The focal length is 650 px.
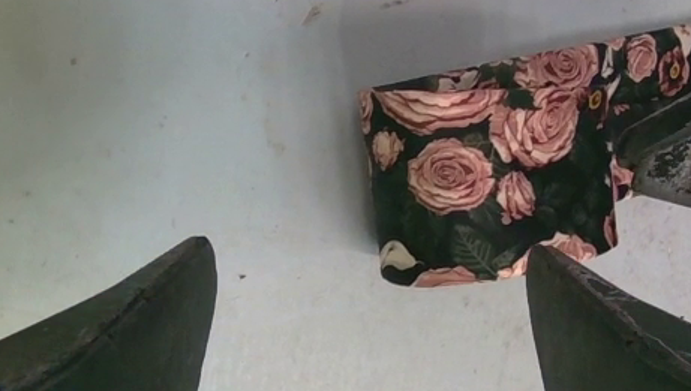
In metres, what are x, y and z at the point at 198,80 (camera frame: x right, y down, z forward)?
(-0.043, -0.034, 0.193)

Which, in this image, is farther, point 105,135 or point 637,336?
point 105,135

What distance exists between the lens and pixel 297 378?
215 millimetres

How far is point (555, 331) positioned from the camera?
0.405 feet

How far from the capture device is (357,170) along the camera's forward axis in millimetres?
219

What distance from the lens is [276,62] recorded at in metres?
0.20

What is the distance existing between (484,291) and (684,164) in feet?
0.32

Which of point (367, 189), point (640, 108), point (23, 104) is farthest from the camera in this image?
point (640, 108)

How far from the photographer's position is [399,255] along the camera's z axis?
194mm

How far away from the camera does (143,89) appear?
186 millimetres

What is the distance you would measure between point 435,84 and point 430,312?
0.290 ft

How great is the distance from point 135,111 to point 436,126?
8.6cm

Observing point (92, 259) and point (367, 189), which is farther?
point (367, 189)

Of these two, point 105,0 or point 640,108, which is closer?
point 105,0

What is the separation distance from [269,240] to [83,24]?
0.08 meters

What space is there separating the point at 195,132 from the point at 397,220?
2.59 inches

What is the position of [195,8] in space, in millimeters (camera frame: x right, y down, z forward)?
(-44, -55, 191)

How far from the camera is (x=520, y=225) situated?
0.19 meters

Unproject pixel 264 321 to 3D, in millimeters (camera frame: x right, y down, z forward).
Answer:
(-26, 40, 209)

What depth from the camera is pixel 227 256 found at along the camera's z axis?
201mm

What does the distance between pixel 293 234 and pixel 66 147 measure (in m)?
0.07

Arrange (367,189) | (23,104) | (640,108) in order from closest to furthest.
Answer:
(23,104) < (367,189) < (640,108)

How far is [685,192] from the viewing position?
0.17 m
